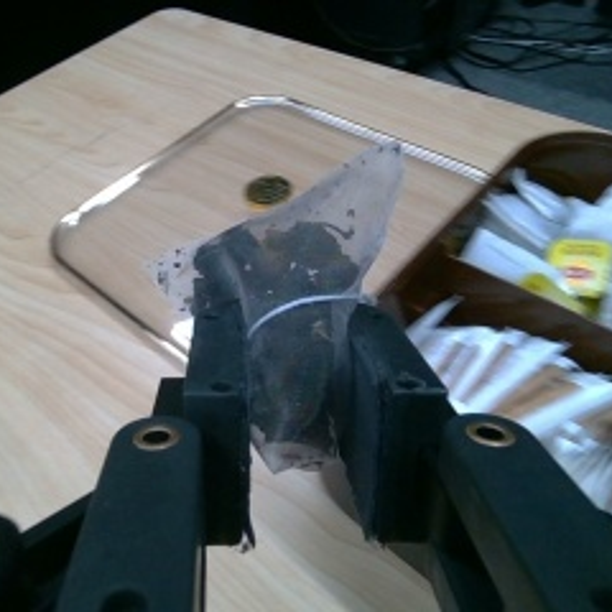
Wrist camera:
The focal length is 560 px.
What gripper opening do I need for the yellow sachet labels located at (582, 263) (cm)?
3.2

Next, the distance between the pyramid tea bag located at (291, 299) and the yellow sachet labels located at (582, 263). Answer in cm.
24.2

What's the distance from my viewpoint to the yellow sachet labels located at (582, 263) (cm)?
27.8

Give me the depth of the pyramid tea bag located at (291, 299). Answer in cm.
10.1

